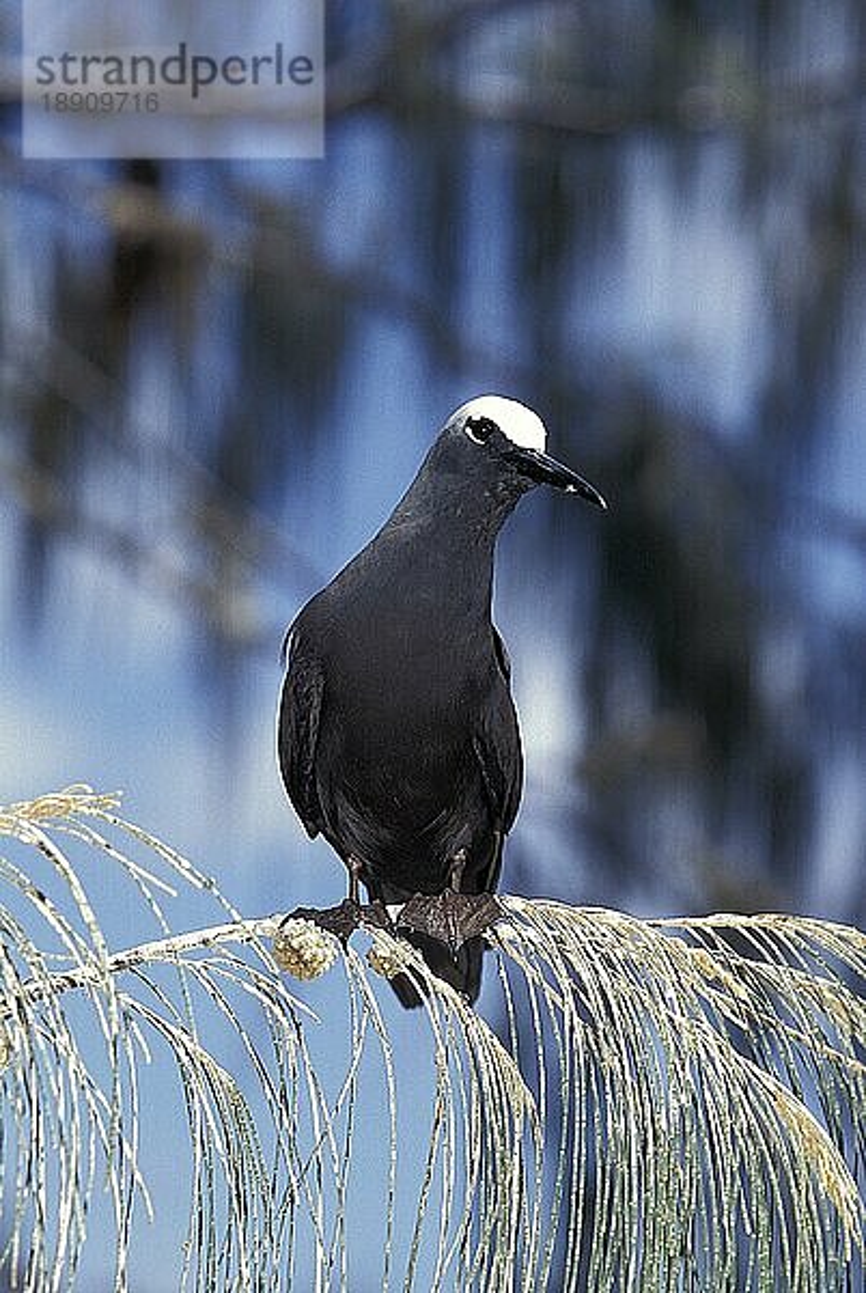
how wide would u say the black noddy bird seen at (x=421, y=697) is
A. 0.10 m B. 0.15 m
A. 0.10 m
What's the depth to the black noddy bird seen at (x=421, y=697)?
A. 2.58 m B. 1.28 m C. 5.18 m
B. 1.28 m
